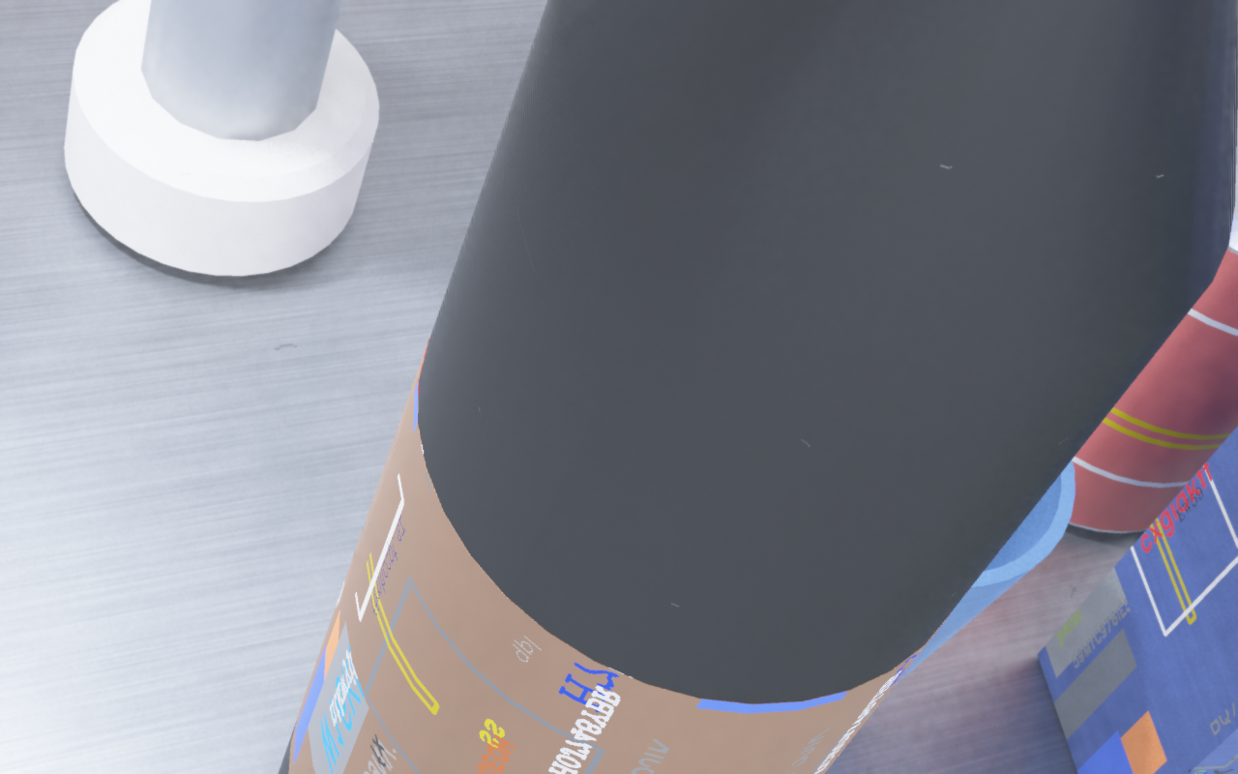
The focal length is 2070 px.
foreground pick, the spot at 397,595 vs the spot at 843,770: The spot at 397,595
farther one between the spot at 456,676 and the spot at 100,206: The spot at 100,206
depth gap the spot at 1074,728 vs the spot at 728,570: 22.8 cm
depth to the spot at 1084,770: 48.2 cm
